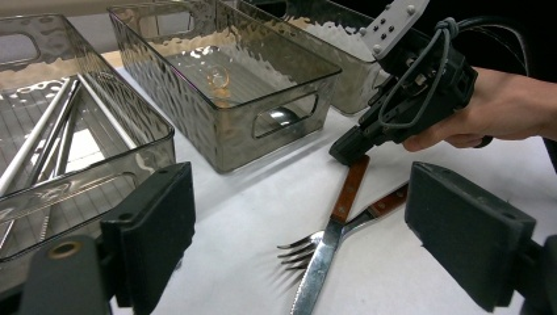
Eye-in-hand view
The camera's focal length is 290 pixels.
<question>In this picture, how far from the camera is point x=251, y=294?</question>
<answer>19.6 cm</answer>
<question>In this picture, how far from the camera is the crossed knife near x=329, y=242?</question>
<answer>23.1 cm</answer>
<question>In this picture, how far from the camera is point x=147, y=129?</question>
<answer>23.6 cm</answer>
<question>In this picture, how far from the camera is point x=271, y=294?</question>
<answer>19.8 cm</answer>
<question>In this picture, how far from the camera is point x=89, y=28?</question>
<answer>40.4 cm</answer>
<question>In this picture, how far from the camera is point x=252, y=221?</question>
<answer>24.0 cm</answer>
